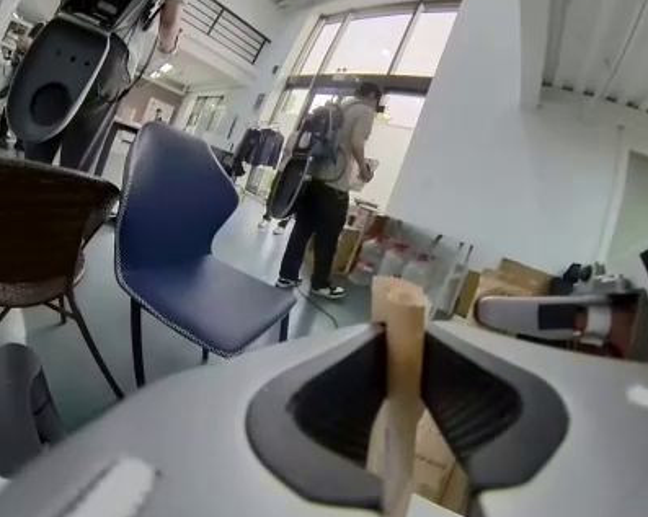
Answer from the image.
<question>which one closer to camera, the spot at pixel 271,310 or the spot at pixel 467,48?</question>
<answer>Looking at the spot at pixel 271,310 and the spot at pixel 467,48, what sits nearer the lens is the spot at pixel 271,310.</answer>
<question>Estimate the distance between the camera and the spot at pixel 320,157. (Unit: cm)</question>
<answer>Looking through the camera, the spot at pixel 320,157 is about 153 cm away.</answer>
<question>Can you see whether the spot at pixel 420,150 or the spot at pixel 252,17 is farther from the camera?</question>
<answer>Checking the spot at pixel 420,150 against the spot at pixel 252,17, the farther from the camera turns out to be the spot at pixel 252,17.</answer>
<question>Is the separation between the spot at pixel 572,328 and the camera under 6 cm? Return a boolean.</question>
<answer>false</answer>
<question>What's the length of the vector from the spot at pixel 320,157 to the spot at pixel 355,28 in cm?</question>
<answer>The Euclidean distance from the spot at pixel 320,157 to the spot at pixel 355,28 measures 405 cm.</answer>
